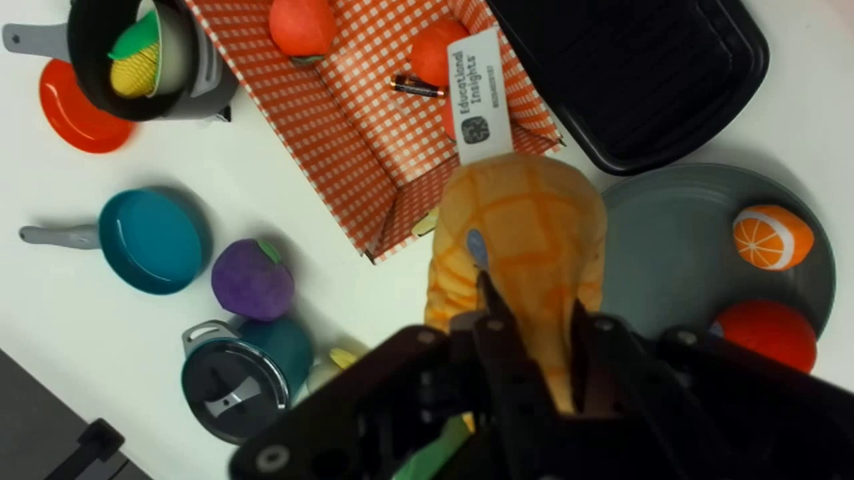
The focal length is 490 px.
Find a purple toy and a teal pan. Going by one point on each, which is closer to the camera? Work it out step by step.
Purple toy: at (253, 280), depth ≈ 46.5 cm
Teal pan: at (154, 243), depth ≈ 52.4 cm
Depths: 46.5 < 52.4
Closer to the camera: purple toy
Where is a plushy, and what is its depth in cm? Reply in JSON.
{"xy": [520, 206], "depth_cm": 16.4}
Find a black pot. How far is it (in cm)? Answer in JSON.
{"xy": [92, 67], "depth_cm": 40.6}
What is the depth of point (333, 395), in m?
0.099
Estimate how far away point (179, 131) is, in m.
0.487
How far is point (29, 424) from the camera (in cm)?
74.6
